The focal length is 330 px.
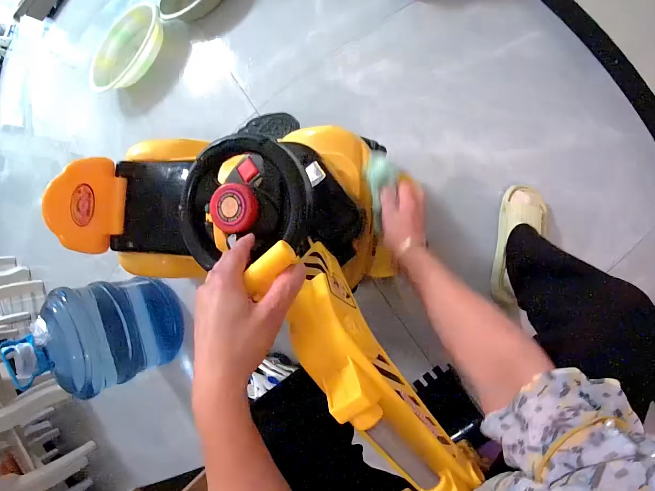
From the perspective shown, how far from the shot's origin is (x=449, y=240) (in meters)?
0.65

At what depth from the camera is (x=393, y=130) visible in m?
0.69

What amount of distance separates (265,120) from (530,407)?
0.70 metres

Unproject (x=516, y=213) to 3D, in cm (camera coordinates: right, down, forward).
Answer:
(36.0, -6.6, 56.0)

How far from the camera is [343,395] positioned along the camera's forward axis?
9.57 inches

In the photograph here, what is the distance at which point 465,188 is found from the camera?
63.7cm

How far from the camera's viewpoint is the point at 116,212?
0.56m

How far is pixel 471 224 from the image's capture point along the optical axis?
0.63 m

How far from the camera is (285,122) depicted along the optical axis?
0.69 meters

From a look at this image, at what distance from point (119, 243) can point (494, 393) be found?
0.68 m

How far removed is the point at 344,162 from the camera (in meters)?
0.50

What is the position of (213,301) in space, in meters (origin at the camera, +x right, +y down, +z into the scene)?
(-0.087, 0.041, 0.238)

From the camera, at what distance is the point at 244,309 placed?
24.5 cm

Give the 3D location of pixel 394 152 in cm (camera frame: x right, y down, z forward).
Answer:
(14.1, -20.2, 68.6)
